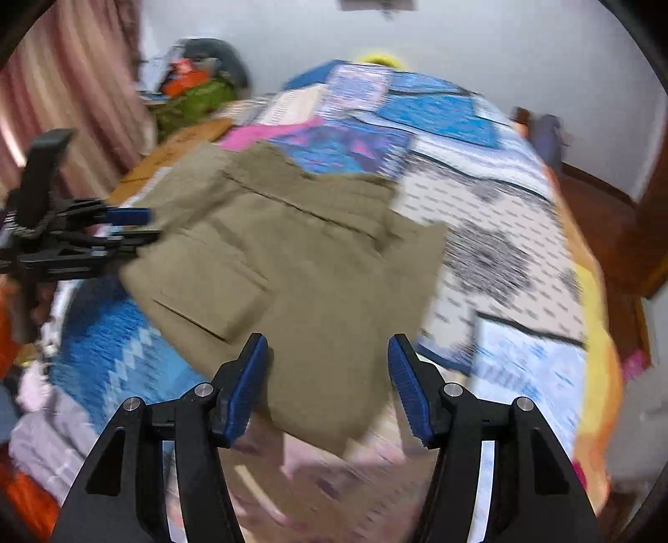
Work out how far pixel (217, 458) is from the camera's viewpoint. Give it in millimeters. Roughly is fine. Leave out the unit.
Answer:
50
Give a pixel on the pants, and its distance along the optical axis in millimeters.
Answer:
(292, 259), 162 mm
